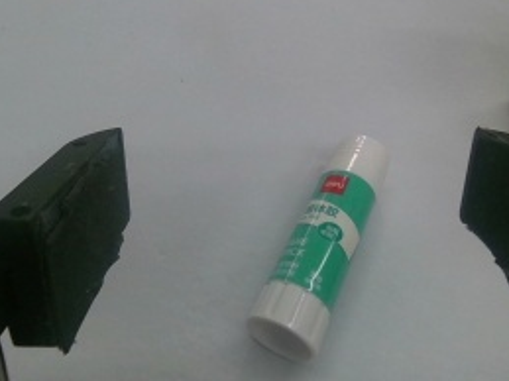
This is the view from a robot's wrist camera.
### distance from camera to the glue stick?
13.3cm

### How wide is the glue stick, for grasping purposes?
2.2cm

